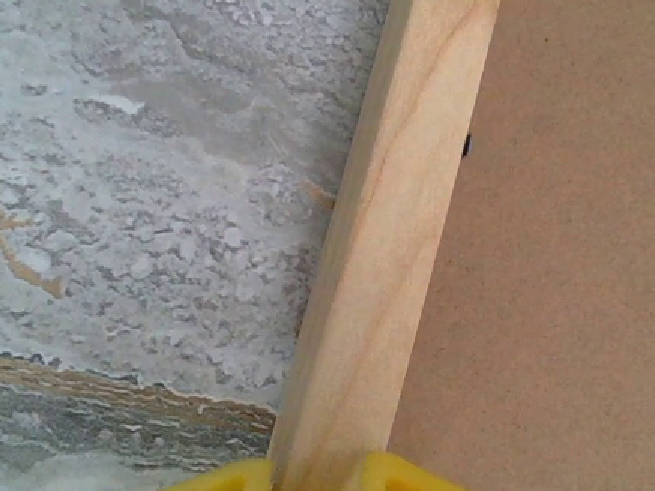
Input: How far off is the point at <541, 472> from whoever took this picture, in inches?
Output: Roughly 4 in.
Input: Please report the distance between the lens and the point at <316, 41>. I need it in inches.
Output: Looks like 4 in.
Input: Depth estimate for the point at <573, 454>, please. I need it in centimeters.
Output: Close to 12 cm.
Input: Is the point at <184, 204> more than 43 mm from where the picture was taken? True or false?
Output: True.
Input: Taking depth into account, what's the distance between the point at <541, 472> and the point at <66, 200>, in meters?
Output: 0.10 m or so.
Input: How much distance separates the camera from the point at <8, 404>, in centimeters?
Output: Somewhere near 9 cm.
